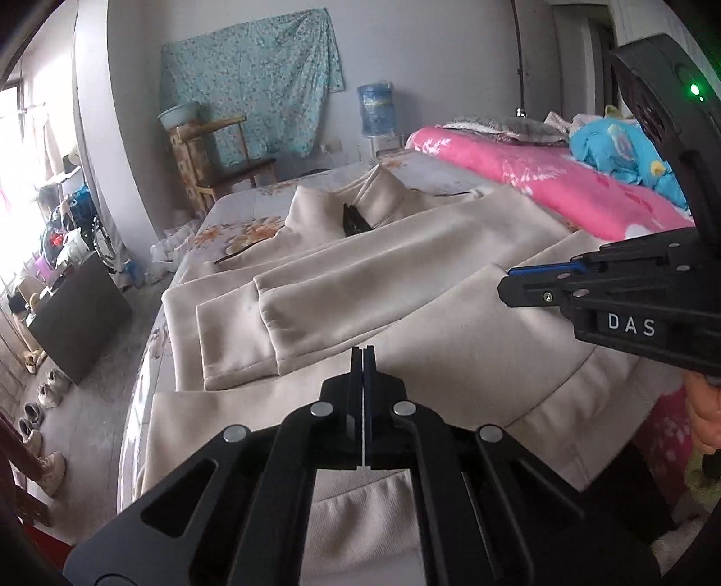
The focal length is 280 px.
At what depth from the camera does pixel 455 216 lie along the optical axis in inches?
12.85

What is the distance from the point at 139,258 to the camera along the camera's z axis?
4.333 feet

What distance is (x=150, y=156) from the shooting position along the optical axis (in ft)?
3.964

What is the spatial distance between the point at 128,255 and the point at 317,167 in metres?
1.488

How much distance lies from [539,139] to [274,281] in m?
0.964

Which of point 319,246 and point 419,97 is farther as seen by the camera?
point 419,97

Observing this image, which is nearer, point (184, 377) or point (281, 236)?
point (184, 377)

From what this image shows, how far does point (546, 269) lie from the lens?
0.413 feet

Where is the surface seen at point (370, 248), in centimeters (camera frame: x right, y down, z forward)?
(0.8, -4.3, 29.5)

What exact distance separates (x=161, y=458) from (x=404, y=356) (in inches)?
6.90

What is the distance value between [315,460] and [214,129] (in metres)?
1.765

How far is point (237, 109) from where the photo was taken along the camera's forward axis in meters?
1.493

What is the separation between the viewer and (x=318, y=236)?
346mm

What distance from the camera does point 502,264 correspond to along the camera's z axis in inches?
9.66

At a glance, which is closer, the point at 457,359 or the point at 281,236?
the point at 457,359

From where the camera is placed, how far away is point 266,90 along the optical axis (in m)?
1.476

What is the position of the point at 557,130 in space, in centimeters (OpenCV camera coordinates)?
(76.0, -61.3, 75.0)

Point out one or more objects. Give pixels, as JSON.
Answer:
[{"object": "dark cabinet", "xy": [77, 316]}]
